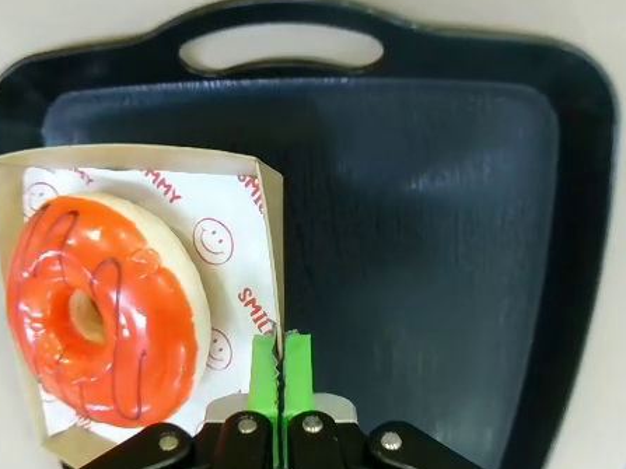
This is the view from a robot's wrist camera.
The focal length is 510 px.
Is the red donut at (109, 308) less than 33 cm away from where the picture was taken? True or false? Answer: True
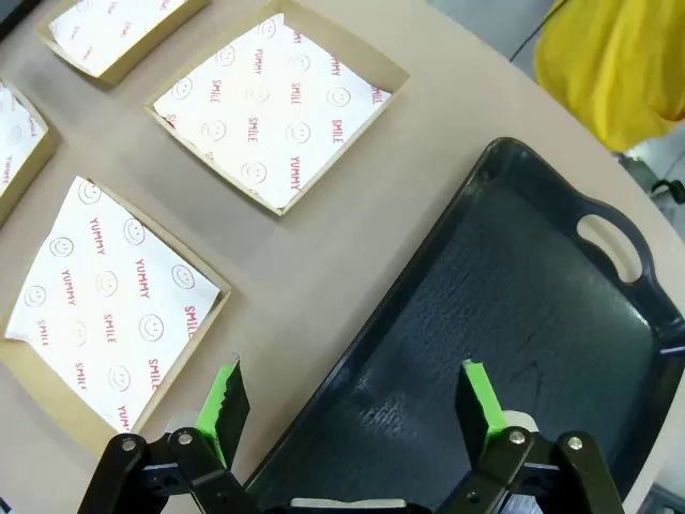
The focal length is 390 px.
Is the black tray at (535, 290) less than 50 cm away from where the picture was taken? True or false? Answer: True
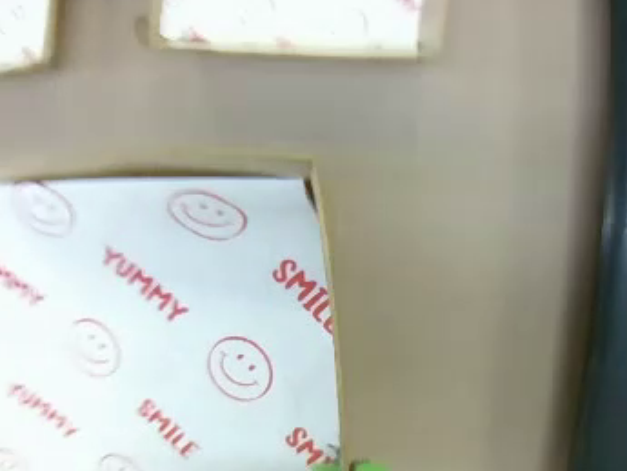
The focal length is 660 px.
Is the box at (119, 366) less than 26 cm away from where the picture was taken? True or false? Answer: True
